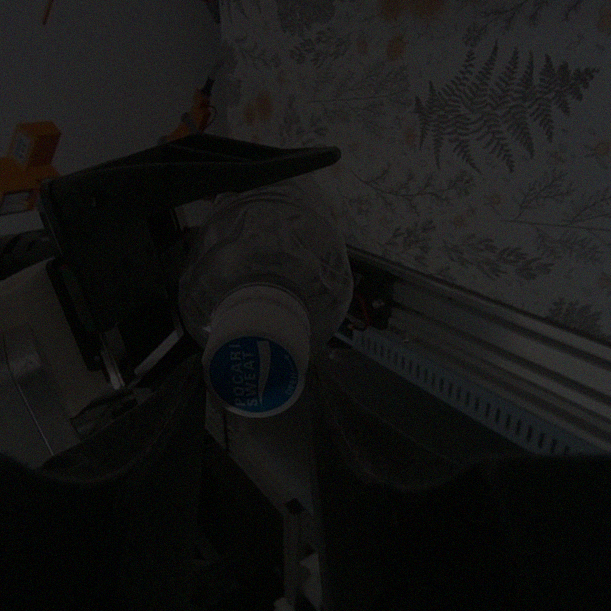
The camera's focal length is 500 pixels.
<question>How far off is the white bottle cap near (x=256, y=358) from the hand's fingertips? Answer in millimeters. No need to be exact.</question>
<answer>19</answer>
